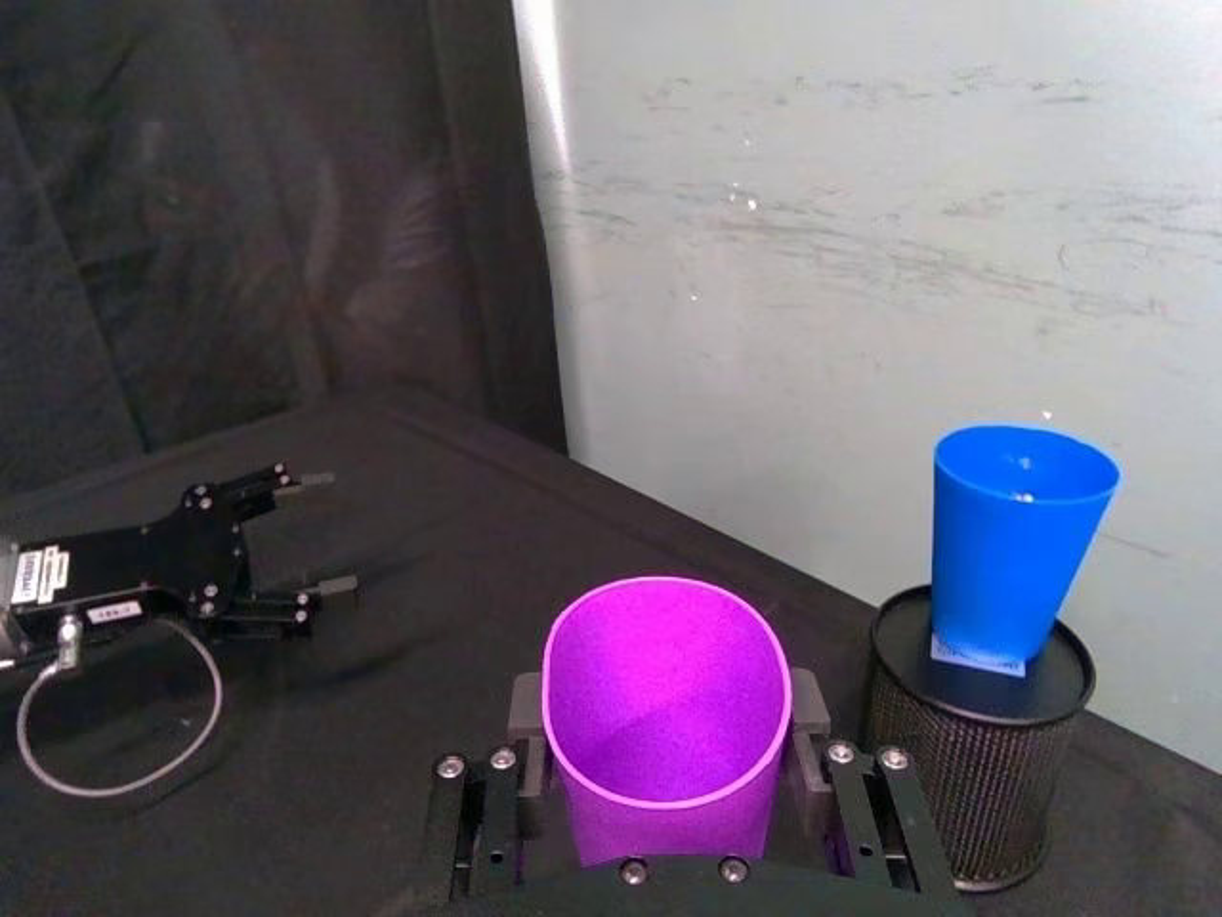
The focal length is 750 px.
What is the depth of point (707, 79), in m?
0.763
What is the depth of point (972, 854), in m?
0.305
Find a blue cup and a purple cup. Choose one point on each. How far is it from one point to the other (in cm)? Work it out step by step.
Blue cup: pixel (1012, 526), depth: about 26.4 cm
Purple cup: pixel (669, 692), depth: about 17.2 cm
Difference in the image plane: about 13.2 cm
Depth difference = 26.4 - 17.2 = 9.2 cm
Distance = sqrt(difference in the image plane^2 + depth difference^2) = sqrt(13.2^2 + 9.2^2) = 16.1 cm
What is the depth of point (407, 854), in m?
0.346
